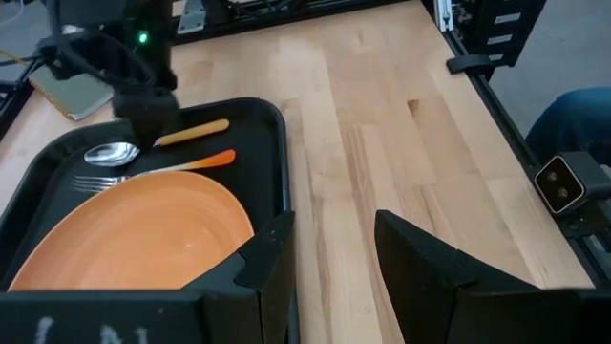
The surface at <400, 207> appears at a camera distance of 32 centimetres.
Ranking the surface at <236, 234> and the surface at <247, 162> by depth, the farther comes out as the surface at <247, 162>.
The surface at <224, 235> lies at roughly 32 centimetres from the camera.
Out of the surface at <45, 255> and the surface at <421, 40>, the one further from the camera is the surface at <421, 40>.
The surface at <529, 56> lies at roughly 150 centimetres from the camera.
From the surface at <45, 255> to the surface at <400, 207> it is 37 centimetres.
